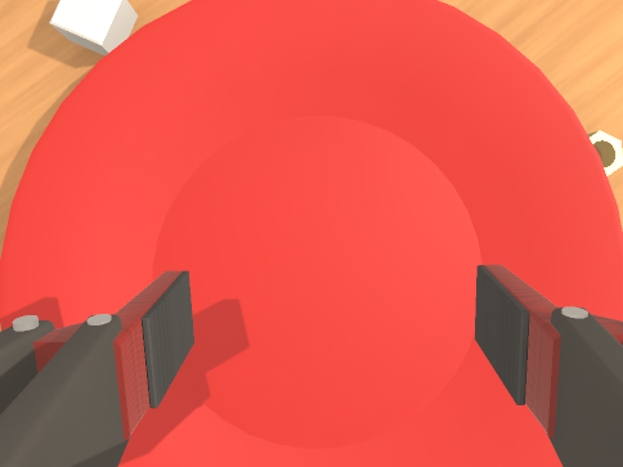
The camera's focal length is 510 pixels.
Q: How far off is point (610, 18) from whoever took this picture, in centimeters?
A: About 24.4 cm
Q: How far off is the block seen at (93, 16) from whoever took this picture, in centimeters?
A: About 20.6 cm
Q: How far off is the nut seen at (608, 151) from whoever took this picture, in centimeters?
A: About 24.0 cm
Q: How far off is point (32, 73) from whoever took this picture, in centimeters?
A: About 22.8 cm
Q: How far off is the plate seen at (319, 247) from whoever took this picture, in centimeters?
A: About 23.4 cm
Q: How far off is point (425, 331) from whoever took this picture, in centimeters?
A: About 23.8 cm
